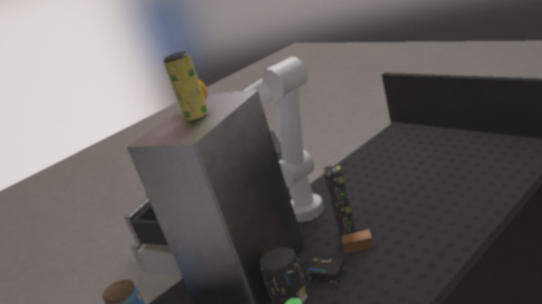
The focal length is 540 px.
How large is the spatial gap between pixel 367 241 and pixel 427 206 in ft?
0.69

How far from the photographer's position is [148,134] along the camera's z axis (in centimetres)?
113.2

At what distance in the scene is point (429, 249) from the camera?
4.005ft

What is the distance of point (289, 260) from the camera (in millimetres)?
1147

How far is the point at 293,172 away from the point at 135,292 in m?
0.48

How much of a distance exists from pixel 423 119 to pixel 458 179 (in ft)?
1.32

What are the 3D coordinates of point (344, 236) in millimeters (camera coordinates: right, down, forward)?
(178, 207, 1315)

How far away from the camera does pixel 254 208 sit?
1.18 meters

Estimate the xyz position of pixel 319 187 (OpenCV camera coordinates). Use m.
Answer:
(0.146, 0.108, 1.629)

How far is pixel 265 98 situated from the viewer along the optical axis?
1.33m

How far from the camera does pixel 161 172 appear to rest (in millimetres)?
1086

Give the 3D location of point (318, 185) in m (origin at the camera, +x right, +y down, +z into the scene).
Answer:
(0.144, 0.102, 1.644)

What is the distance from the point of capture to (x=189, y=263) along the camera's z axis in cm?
118.9

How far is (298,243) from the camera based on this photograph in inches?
52.98

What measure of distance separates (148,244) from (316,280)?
40.1cm

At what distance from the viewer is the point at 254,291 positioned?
116.7 cm
